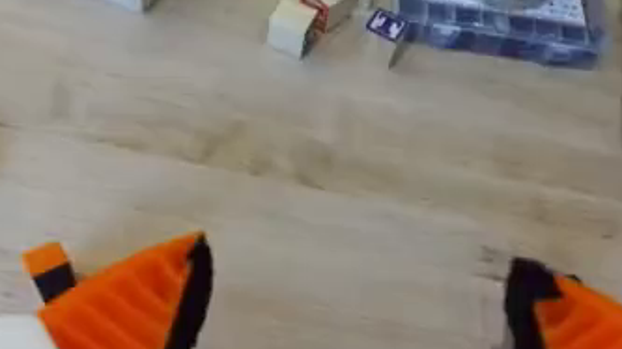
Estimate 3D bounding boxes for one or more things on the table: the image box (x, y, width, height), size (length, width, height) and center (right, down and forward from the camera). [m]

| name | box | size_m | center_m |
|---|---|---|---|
| wooden letter block | [366, 9, 41, 58] | [0.030, 0.027, 0.031] | [0.060, -0.109, 0.566] |

